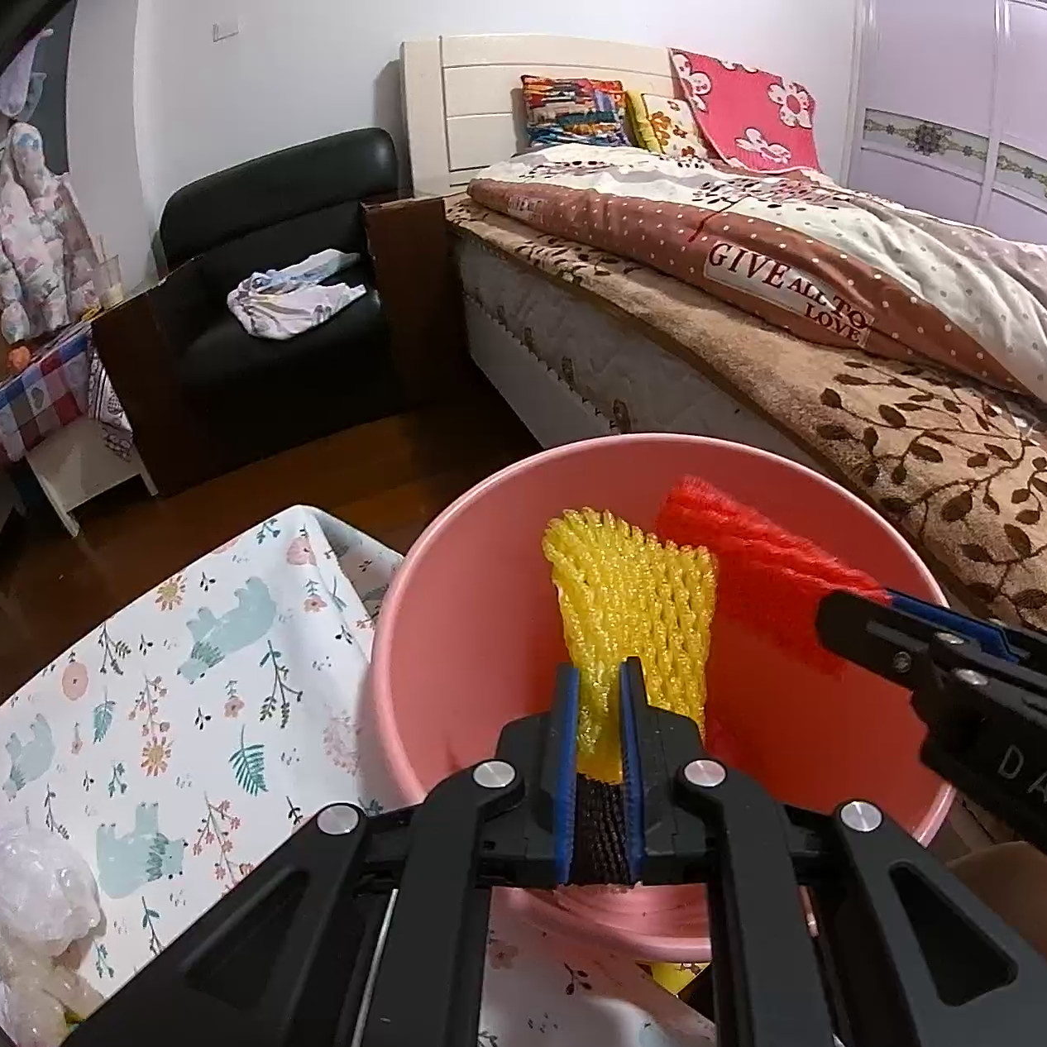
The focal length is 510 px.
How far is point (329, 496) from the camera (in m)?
1.004
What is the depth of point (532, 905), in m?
0.104
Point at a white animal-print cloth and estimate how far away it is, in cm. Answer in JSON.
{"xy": [183, 662], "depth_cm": 18.3}
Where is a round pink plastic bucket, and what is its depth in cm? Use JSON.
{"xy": [431, 629], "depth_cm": 18.8}
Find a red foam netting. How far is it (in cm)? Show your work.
Pixel: (749, 580)
Endpoints: (737, 619), (787, 532)
Size in pixels = sqrt((787 - 737)^2 + (619 - 532)^2) = 100 px
Actual size ≈ 3.4 cm
Depth = focal length * actual size / size in pixels = 510 * 3.4 / 100 = 17.3 cm
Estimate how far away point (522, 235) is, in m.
0.779
